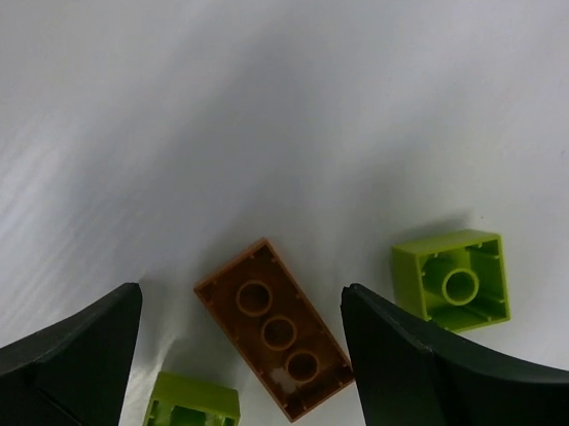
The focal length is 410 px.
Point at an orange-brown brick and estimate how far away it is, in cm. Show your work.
Pixel: (276, 330)
Endpoints: (229, 263), (325, 400)
Apparent size = sqrt((325 - 229)^2 + (400 - 263)^2) = 167 px
Physical size ≈ 6.3 cm
Depth = focal length * physical size / apparent size = 410 * 6.3 / 167 = 15.5 cm
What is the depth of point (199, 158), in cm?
14.7
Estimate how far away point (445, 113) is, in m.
0.15
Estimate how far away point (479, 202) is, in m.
0.16
